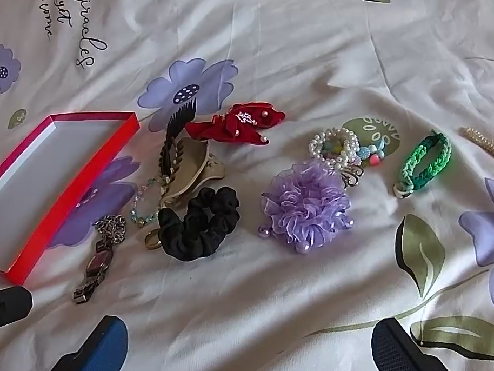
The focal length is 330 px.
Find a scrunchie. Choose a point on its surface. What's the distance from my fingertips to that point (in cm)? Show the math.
Where the fingertips would meet: pixel (249, 319), depth: about 12.9 cm
Scrunchie: pixel (197, 223), depth: about 28.6 cm
Ahead = object depth - fingertip depth = 28.6 - 12.9 = 15.7 cm
Right of the fingertips: about -4.3 cm
Down from the fingertips: about -4.0 cm
Distance = sqrt(ahead^2 + right^2 + down^2) = sqrt(15.7^2 + (-4.3)^2 + (-4.0)^2) = 16.8 cm
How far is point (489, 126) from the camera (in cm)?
33.2
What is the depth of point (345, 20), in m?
0.485
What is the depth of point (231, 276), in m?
0.260
